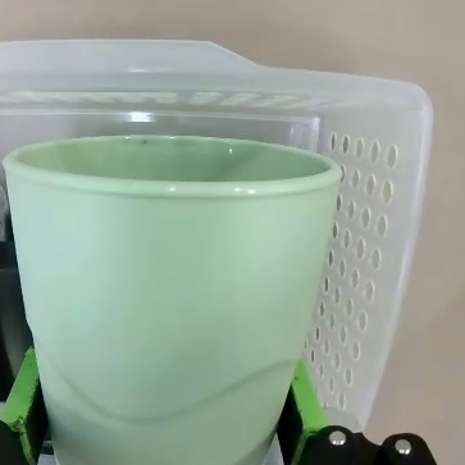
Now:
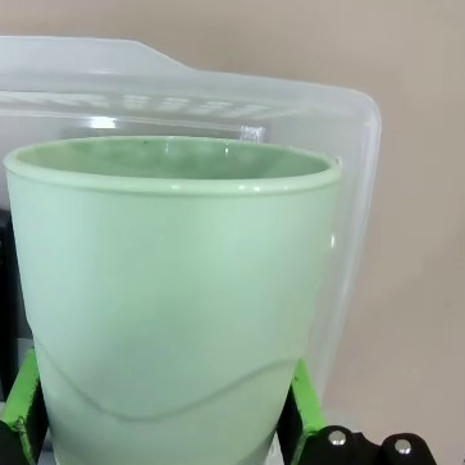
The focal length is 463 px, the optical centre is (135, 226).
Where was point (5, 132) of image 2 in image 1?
[74, 133]
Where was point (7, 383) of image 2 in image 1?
hidden
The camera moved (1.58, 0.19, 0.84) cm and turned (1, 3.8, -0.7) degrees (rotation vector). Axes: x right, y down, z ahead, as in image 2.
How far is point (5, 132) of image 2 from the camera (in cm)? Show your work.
Match in image 1: (74, 133)
Lens distortion: too large to triangulate
Estimated depth ≈ 19.1 cm
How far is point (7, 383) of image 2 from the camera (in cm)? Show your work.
Match in image 1: hidden, so can't triangulate
Estimated depth ≈ 18.6 cm
